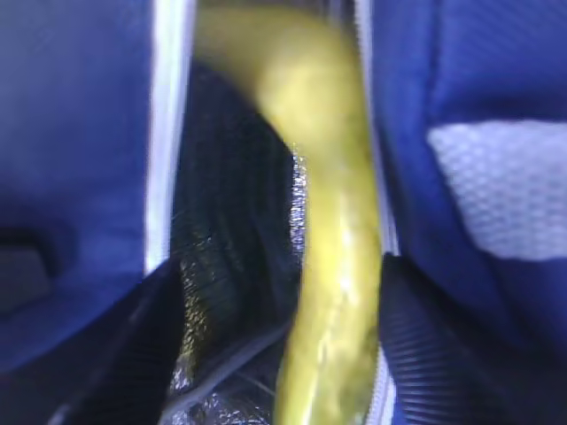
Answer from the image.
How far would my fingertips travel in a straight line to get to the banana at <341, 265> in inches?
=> 0.7 inches
